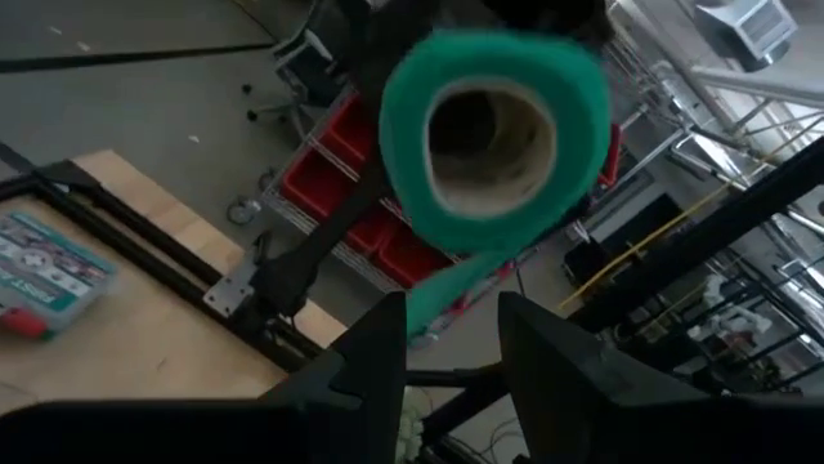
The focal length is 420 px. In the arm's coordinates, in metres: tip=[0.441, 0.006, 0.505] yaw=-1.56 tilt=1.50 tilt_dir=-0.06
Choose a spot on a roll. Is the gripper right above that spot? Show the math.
Roll: at (484, 195)
Spot straight below the gripper: (453, 308)
Error right in the image ~ -0.012 m, after correcting for the viewing angle (in raw pixels, the point is right of the landing spot)
Error up in the image ~ 0.011 m
Image right, in the arm's axes = (cos(yaw), sin(yaw)) = (cos(-1.56), sin(-1.56)) = (0.011, -1.000)
Image up, in the arm's axes = (-sin(yaw), cos(yaw)) = (1.000, 0.011)
Move = error right * image right + error up * image up = -0.012 * (0.011, -1.000) + 0.011 * (1.000, 0.011) = (0.011, 0.012) m
Target = tip + move = (0.441, 0.006) + (0.011, 0.012) = (0.452, 0.018) m
Distance to move = sqrt(0.011**2 + 0.012**2) = 0.016 m
Lined up (within 0.02 m)? 0.016 < 0.02, so yes
